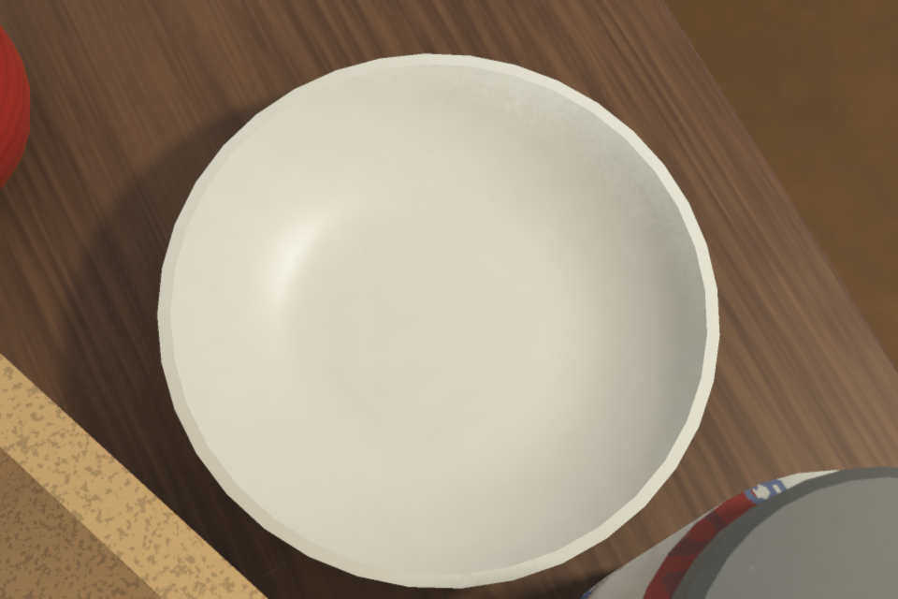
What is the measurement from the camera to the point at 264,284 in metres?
0.316

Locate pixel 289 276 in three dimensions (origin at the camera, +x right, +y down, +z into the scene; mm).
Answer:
(-41, -6, 320)

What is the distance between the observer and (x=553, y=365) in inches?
12.53

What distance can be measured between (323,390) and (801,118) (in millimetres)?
817

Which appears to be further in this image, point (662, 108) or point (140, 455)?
point (662, 108)

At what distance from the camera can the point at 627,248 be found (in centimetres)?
31.9

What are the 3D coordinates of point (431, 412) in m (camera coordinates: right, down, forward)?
(-0.004, 0.028, 0.312)

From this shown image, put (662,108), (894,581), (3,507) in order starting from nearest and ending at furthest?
(894,581) < (3,507) < (662,108)

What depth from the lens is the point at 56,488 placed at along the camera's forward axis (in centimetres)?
23.1

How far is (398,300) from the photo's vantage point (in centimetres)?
32.1

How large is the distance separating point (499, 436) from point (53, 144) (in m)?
0.143

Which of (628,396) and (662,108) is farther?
(662,108)

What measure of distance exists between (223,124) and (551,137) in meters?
0.090

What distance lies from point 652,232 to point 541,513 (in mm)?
76

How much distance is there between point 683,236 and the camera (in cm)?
30.7

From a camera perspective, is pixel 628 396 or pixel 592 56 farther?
pixel 592 56

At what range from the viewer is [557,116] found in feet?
1.049

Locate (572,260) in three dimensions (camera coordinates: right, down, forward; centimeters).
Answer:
(3.2, -1.0, 32.6)

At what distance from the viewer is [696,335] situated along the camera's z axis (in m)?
0.301

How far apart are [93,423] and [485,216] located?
113 millimetres

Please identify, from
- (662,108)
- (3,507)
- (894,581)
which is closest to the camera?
(894,581)

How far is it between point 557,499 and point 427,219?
0.269ft

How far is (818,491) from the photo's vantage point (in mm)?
179
